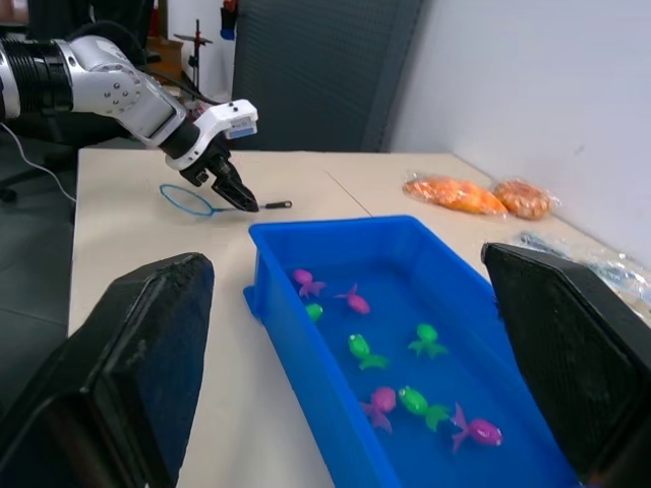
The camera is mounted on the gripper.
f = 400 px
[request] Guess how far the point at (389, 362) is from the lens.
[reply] Roughly 34.2 cm.
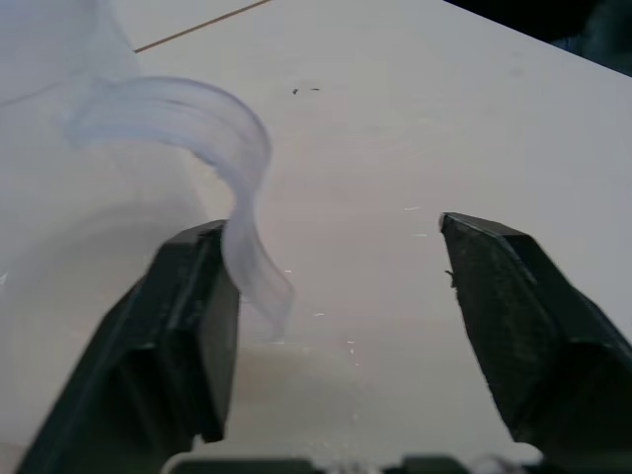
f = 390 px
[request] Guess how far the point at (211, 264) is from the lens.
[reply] Roughly 6.9 cm.
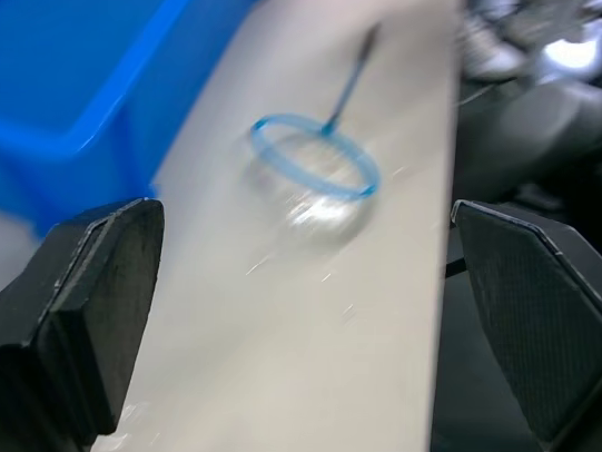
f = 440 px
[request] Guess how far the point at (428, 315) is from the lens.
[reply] Roughly 20.5 cm.
